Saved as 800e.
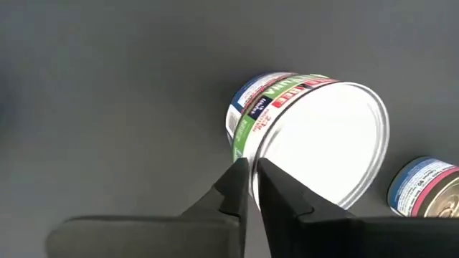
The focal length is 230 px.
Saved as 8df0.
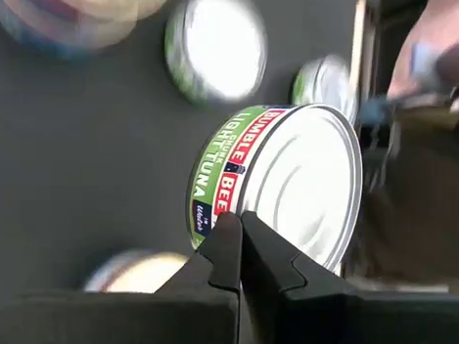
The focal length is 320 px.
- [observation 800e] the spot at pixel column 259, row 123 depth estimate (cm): 11.4
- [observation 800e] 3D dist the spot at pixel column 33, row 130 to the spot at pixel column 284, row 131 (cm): 15.3
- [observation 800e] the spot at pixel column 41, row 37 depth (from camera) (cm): 13.0
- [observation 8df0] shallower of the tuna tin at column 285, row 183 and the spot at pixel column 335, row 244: tuna tin at column 285, row 183
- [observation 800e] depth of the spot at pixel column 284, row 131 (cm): 10.8
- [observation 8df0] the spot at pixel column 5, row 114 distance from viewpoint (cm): 18.1
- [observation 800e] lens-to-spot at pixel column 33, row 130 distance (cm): 14.4
